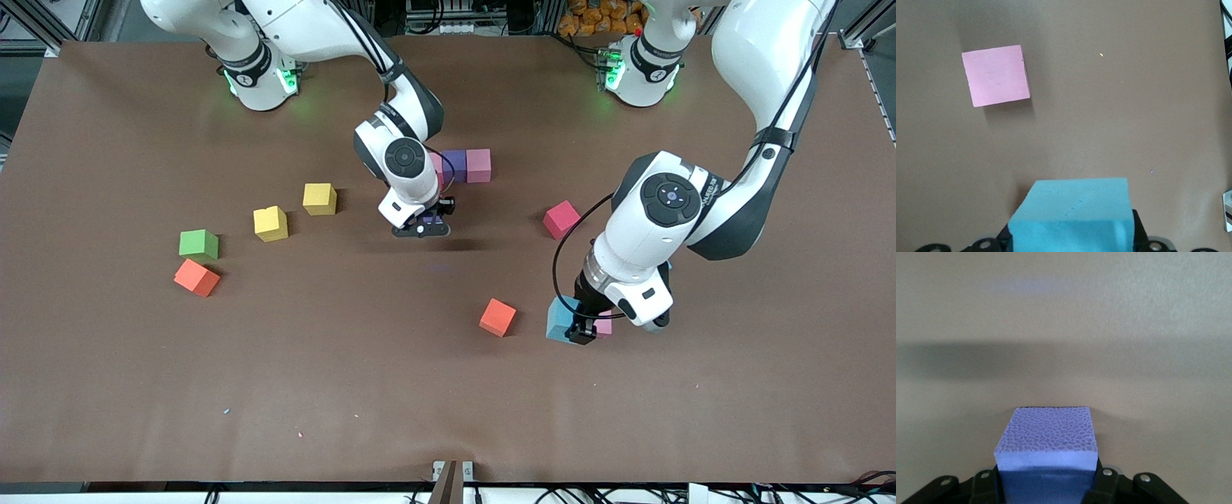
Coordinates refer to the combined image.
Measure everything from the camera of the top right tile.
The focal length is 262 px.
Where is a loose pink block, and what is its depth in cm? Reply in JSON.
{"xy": [996, 75], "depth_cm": 28.5}
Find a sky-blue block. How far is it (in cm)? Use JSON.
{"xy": [1073, 232], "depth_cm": 12.0}
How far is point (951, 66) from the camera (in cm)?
32.7
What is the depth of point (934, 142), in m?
0.340
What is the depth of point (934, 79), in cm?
32.6
